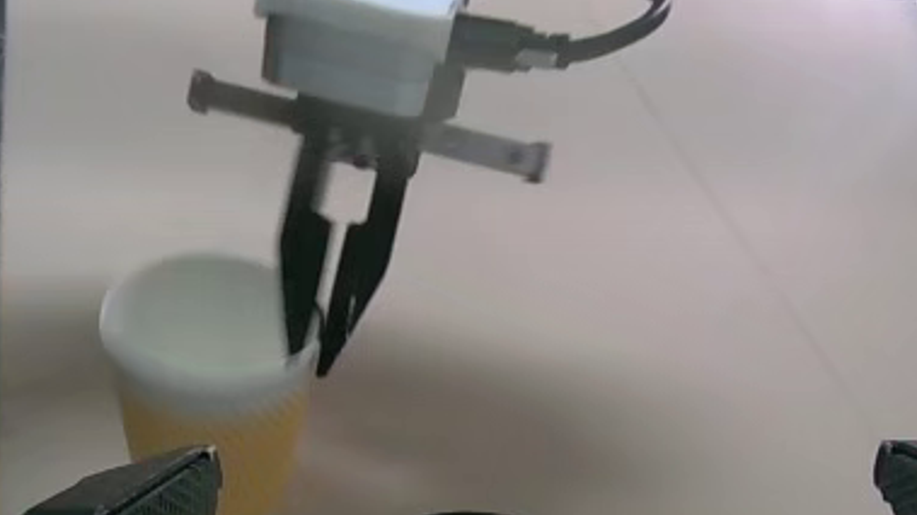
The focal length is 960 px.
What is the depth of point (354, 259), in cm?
30.4
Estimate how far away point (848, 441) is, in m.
0.45
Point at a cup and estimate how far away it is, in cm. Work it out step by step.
Pixel: (206, 373)
Edge pixels: (121, 419), (311, 371)
Size in the image = √((311 - 121)² + (419 - 371)²) = 196 px
Real size ≈ 6.2 cm
Distance = focal length × real size / size in the image = 960 × 6.2 / 196 = 30.4 cm
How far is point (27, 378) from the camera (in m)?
0.38
